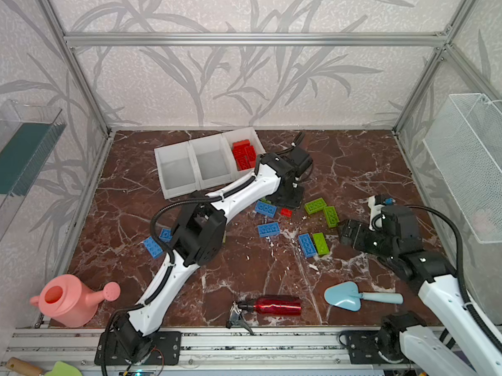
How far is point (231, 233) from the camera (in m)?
0.947
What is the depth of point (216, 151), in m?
1.142
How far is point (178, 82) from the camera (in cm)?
110.6
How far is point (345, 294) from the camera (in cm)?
82.9
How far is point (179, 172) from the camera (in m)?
1.102
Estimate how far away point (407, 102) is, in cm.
116.9
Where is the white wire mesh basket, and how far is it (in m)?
(491, 189), 0.802 m
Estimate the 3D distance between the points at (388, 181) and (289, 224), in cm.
40.0
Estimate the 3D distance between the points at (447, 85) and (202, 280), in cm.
97.9
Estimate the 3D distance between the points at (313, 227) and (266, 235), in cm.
15.1
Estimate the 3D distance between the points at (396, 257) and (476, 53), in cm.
67.3
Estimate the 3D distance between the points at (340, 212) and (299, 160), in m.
0.330
